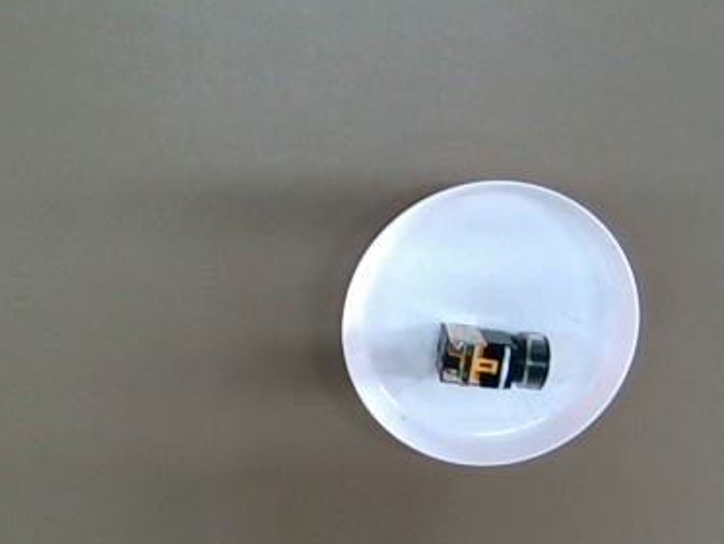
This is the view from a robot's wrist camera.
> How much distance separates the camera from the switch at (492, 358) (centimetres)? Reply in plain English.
The switch at (492, 358) appears at a camera distance of 45.0 cm.
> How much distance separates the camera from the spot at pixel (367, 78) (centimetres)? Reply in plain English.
The spot at pixel (367, 78) appears at a camera distance of 44.7 cm.
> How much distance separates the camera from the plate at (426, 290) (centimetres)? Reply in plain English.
The plate at (426, 290) appears at a camera distance of 47.4 cm.
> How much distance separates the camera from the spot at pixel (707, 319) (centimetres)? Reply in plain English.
The spot at pixel (707, 319) appears at a camera distance of 48.0 cm.
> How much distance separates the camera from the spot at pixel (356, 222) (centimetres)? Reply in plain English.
The spot at pixel (356, 222) appears at a camera distance of 46.6 cm.
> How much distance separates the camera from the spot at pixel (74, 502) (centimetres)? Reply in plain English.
The spot at pixel (74, 502) appears at a camera distance of 51.1 cm.
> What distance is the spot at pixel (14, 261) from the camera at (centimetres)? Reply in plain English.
The spot at pixel (14, 261) has a depth from the camera of 47.2 cm.
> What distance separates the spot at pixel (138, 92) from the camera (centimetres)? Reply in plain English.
The z-distance from the camera to the spot at pixel (138, 92) is 44.9 cm.
